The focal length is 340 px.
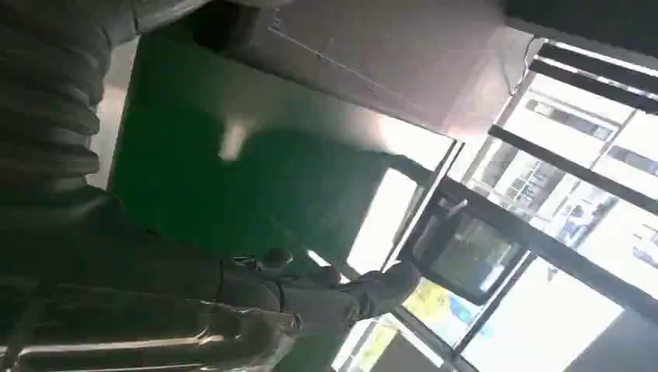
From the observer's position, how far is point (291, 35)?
0.620 feet

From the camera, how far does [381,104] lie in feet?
1.068

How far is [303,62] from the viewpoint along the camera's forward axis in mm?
208

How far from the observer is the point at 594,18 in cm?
34.6

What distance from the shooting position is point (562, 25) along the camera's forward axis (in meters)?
0.362
